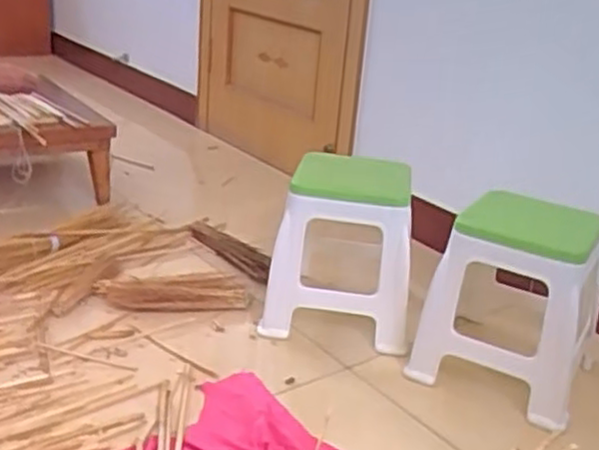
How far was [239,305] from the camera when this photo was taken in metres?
1.538

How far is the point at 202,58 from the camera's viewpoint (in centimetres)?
279.4

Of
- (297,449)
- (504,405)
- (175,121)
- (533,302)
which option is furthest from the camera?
(175,121)

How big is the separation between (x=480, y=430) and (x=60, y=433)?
67.6 centimetres

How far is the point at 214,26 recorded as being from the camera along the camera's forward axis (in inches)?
104.02

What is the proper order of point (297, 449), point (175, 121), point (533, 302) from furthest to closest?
1. point (175, 121)
2. point (533, 302)
3. point (297, 449)

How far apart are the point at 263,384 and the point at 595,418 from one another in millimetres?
609

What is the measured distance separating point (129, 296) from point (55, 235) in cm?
31.8

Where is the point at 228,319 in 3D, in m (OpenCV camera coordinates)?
(-0.149, 0.199, 1.531)

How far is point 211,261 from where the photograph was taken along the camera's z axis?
5.740ft

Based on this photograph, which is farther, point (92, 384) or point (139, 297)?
point (139, 297)

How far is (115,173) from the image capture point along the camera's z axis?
234.1 centimetres

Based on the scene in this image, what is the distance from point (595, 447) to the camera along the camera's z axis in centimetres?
123.2

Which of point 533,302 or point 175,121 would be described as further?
point 175,121

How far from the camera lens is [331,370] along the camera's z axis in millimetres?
1350

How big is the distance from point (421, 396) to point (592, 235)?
1.341 ft

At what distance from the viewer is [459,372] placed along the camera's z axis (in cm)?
130.6

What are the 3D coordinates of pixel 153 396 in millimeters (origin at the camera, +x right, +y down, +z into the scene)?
(-250, 294, 1254)

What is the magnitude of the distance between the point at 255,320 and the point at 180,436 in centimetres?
40.9

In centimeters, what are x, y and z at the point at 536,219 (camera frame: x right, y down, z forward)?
(40.7, -0.9, 122.0)

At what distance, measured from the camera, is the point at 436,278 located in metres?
1.314

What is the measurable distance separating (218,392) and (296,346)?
0.695ft

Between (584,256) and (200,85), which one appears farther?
(200,85)
